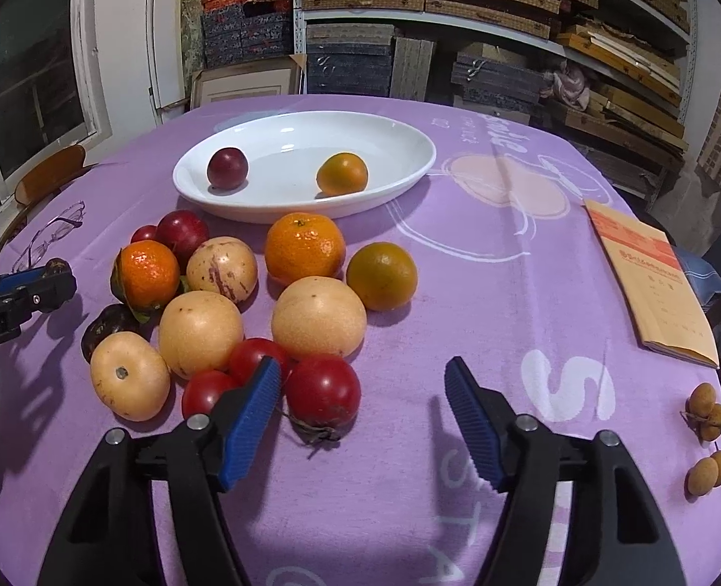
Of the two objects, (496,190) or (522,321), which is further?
(496,190)

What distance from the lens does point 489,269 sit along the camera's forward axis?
0.203 meters

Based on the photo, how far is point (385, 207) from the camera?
0.819 feet

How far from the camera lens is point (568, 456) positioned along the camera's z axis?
0.191ft

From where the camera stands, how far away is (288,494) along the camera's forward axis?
0.347 feet

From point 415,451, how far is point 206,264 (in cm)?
14.2

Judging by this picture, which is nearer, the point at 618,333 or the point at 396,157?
the point at 618,333

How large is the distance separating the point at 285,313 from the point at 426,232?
136 mm

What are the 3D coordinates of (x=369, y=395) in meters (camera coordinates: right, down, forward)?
(0.004, 0.049, 0.140)

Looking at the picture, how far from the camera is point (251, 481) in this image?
0.108 m

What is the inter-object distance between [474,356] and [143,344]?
0.171 m

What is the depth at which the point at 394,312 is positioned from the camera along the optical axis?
0.576 ft

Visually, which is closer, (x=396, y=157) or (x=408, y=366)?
(x=408, y=366)

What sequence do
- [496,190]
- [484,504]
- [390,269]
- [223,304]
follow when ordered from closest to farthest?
[484,504], [223,304], [390,269], [496,190]

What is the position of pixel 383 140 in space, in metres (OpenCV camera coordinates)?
(0.027, -0.178, 0.324)

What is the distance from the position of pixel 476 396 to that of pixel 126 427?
16.6 centimetres

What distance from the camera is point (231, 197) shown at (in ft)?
0.808

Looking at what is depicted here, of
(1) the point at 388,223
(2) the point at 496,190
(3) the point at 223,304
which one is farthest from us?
(2) the point at 496,190

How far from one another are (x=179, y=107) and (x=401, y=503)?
183.6 centimetres

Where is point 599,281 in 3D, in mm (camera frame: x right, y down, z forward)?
(203, -9, 200)

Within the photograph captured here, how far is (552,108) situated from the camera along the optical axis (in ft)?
3.212

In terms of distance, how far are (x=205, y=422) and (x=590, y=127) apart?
57.24 inches

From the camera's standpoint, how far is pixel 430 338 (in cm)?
16.3
